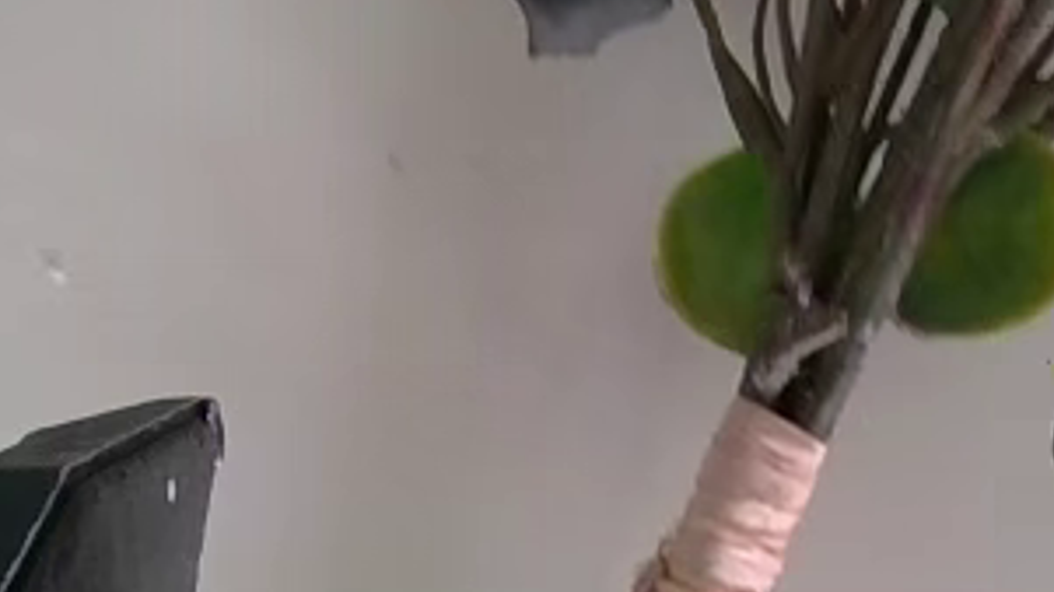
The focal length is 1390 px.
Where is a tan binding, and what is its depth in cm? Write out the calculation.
Location: (730, 516)
Opposite edges: (689, 508), (785, 557)
Span in pixels = √((785 − 689)² + (557 − 508)²) = 108 px
Real span ≈ 1.2 cm
Depth = focal length × real span / span in pixels = 1390 × 1.2 / 108 = 15.4 cm
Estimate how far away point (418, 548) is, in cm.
17.5
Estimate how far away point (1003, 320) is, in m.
0.16
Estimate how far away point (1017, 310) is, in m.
0.16
